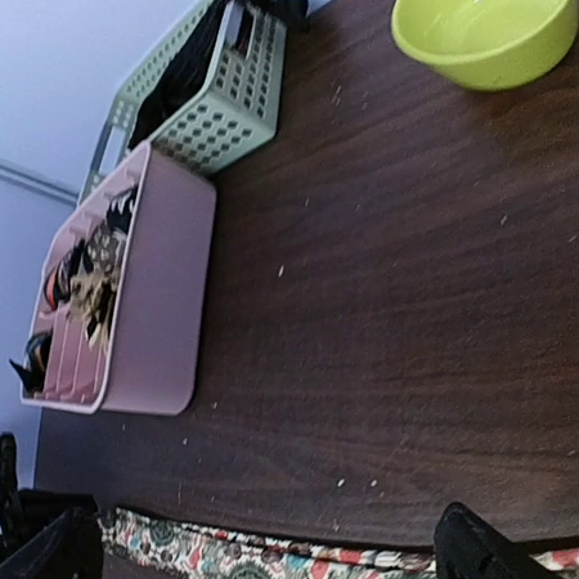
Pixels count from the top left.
Which way should the pink tray near (144, 375) slide to reach the nearer side edge of the photo, left or right?
1) right
2) left
2)
If you cut the photo in half but wanted to keep the pink tray near (144, 375), which half would you throw away, left or right?
1) right
2) left
1)
